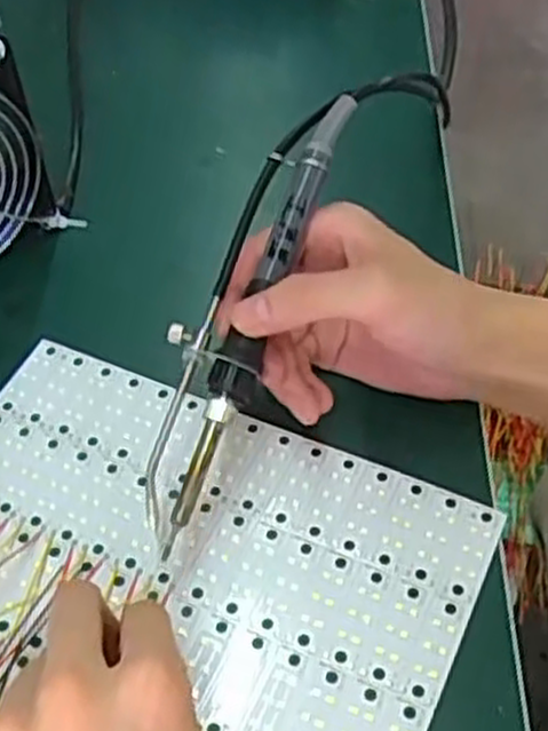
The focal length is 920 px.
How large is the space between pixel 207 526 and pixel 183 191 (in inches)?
8.84

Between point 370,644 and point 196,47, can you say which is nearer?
point 370,644

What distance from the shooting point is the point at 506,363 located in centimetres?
39.3

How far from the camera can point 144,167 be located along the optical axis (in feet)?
1.802

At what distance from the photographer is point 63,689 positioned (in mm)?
266

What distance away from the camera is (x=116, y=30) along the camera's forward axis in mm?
631

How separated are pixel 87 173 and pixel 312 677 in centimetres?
32.1

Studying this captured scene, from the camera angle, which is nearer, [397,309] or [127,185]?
[397,309]

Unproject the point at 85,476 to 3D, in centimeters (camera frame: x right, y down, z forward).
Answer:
(-8.4, 5.0, 40.8)

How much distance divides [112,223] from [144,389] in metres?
0.124

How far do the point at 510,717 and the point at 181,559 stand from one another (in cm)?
14.4

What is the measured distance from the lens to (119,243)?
1.673 feet

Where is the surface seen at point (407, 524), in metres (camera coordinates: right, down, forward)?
(0.057, 0.068, 0.387)

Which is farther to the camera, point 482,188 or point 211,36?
point 482,188

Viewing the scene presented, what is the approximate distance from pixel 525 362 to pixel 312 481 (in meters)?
0.105

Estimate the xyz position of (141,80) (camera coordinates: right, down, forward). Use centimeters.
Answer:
(-8.4, -18.0, 59.1)

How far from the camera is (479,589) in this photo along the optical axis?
36.9 cm

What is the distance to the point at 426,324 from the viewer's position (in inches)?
14.78

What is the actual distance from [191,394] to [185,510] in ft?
0.260

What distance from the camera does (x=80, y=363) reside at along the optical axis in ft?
1.474

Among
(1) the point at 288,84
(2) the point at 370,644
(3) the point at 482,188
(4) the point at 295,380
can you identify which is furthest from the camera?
(3) the point at 482,188

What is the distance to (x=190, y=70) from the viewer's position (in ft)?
1.973

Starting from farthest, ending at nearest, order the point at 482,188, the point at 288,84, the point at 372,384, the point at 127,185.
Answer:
the point at 482,188 → the point at 288,84 → the point at 127,185 → the point at 372,384
